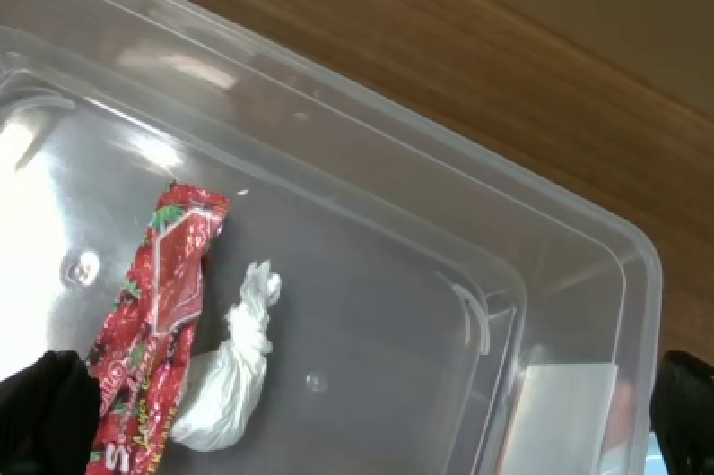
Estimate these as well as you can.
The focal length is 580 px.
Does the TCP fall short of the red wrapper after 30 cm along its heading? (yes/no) no
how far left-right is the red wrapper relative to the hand 9.7 cm left
